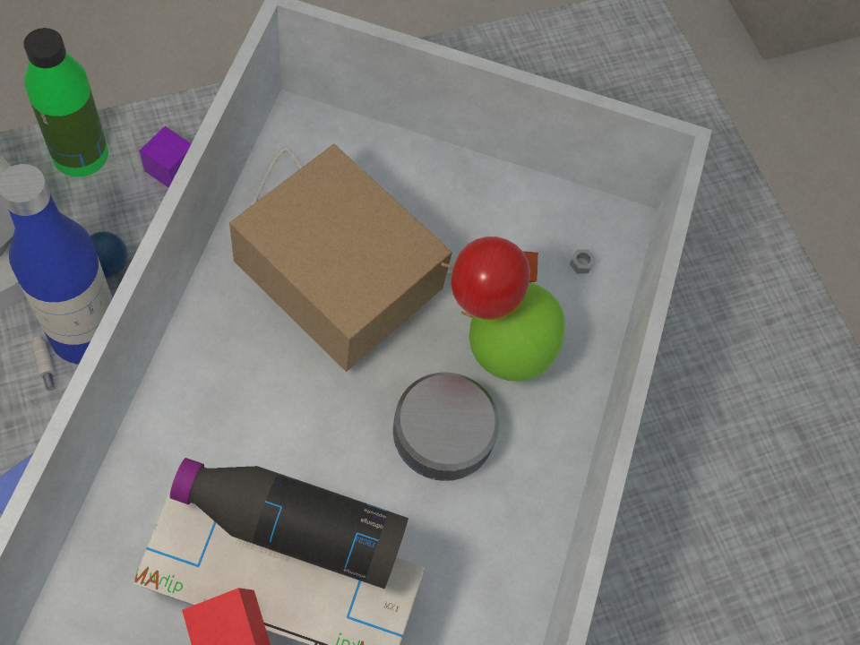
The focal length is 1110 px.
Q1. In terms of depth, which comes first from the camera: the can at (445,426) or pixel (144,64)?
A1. the can at (445,426)

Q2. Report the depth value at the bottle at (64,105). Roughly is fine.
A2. 916mm

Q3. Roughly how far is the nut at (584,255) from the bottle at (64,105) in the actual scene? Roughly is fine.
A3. 467mm

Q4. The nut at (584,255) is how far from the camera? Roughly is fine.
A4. 1012mm

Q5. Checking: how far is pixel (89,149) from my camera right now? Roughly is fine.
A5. 980mm

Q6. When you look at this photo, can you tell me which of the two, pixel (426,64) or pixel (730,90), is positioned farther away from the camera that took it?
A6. pixel (730,90)

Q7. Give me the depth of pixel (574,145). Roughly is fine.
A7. 1004mm

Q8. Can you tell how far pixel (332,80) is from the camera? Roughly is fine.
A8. 1030mm

